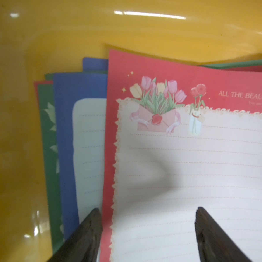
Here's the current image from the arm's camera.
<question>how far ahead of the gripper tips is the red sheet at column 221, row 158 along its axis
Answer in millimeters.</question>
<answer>27 mm</answer>
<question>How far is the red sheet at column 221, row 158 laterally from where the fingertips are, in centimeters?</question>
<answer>right: 5.5 cm</answer>
